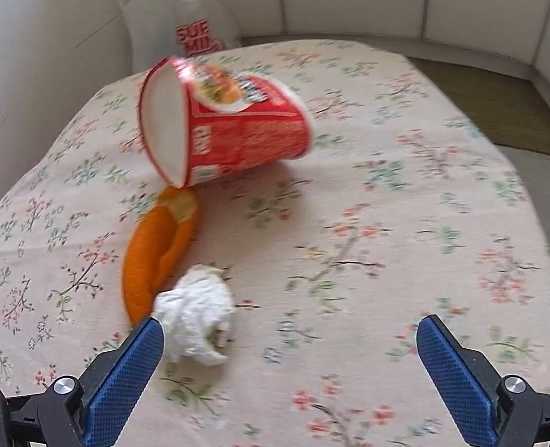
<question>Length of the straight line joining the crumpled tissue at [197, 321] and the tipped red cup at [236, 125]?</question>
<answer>~11.5 cm</answer>
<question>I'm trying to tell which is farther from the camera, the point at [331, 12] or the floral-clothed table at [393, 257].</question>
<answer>the point at [331, 12]</answer>
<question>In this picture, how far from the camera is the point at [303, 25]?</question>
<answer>~77.4 cm</answer>
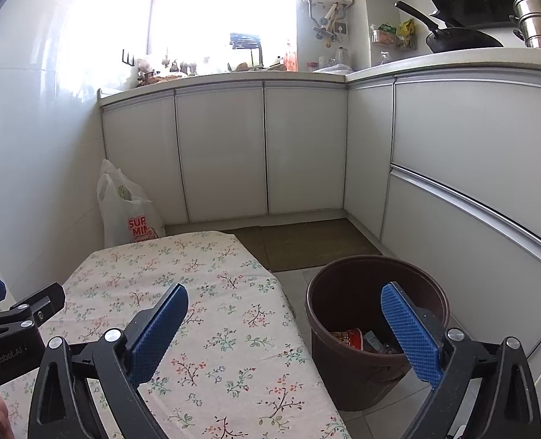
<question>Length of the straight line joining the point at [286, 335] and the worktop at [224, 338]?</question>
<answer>~9.6 cm</answer>
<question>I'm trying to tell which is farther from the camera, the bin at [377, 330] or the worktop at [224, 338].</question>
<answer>the bin</answer>
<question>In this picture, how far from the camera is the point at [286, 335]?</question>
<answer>~33.6 cm</answer>
